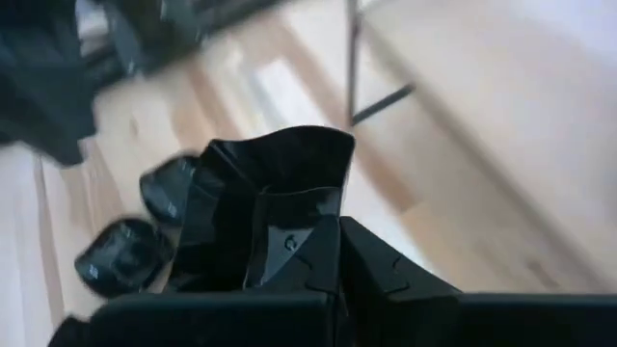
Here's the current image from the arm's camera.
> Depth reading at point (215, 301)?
1.4 inches
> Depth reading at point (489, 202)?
12.5 inches
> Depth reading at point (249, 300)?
1.4 inches
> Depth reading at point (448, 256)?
11.9 inches
